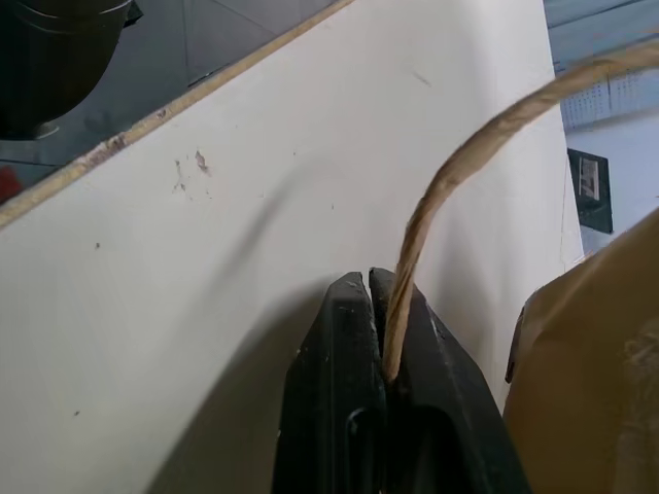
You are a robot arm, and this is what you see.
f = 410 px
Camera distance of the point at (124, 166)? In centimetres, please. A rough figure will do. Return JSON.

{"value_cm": 7}

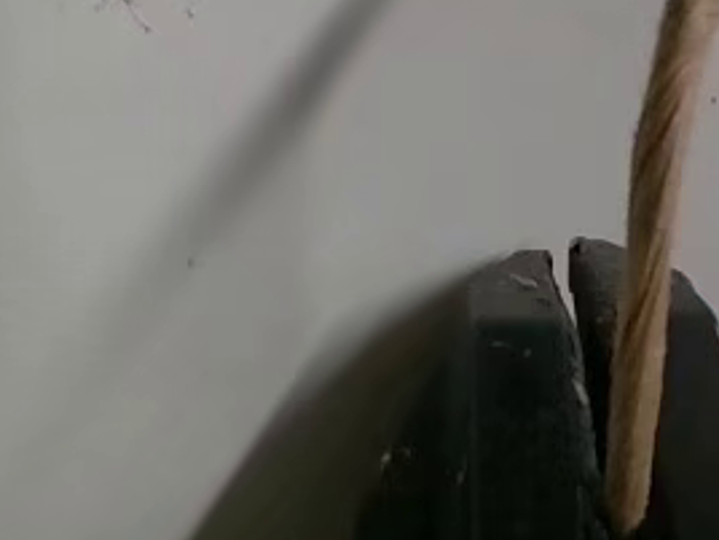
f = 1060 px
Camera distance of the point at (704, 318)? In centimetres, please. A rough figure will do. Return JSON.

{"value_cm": 8}

